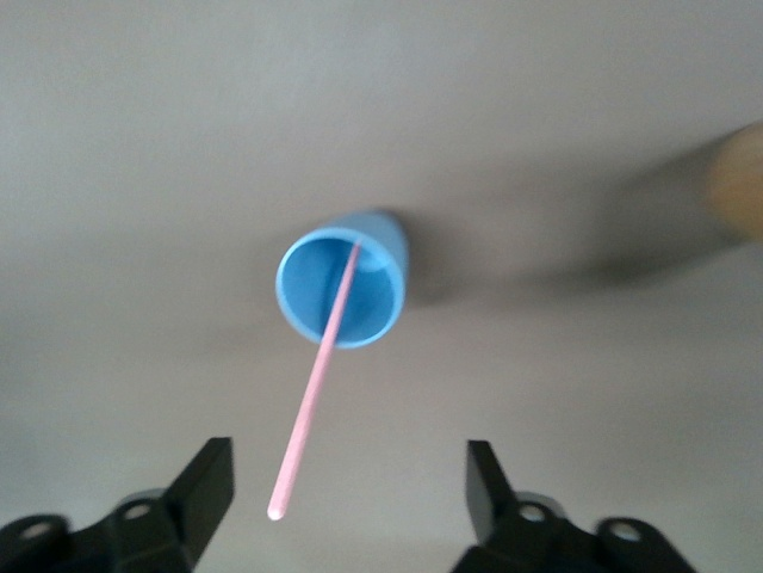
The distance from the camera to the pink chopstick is 8.8in.
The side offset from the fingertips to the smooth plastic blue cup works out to 1.6in to the left.
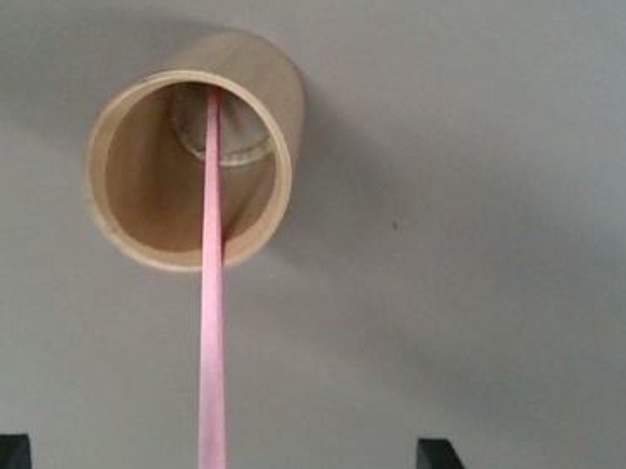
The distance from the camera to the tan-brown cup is 12.0in.
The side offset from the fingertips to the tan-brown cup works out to 1.9in to the left.
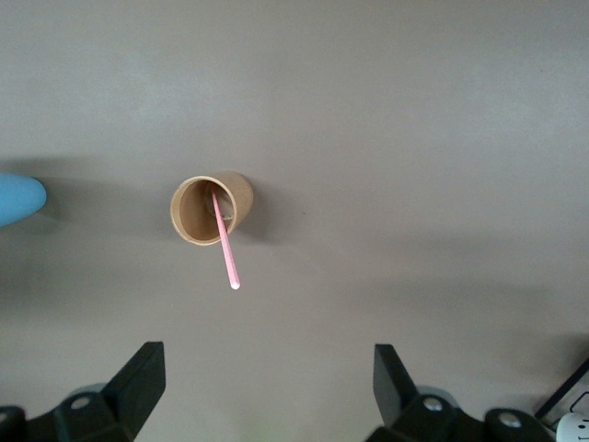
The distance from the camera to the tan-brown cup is 18.2in.
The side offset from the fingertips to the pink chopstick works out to 2.2in to the left.
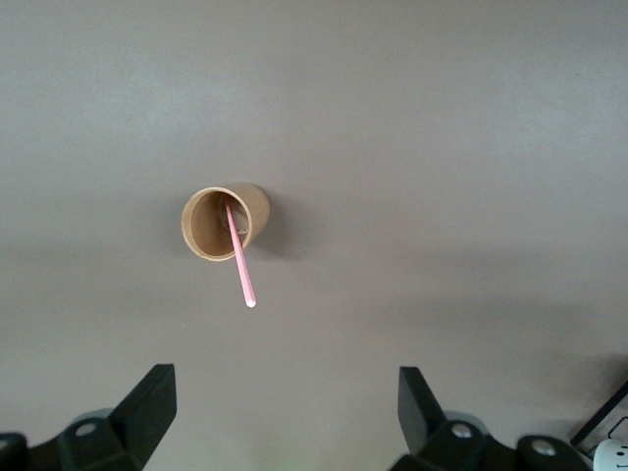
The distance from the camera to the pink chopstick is 14.7in.
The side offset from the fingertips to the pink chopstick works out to 2.1in to the left.
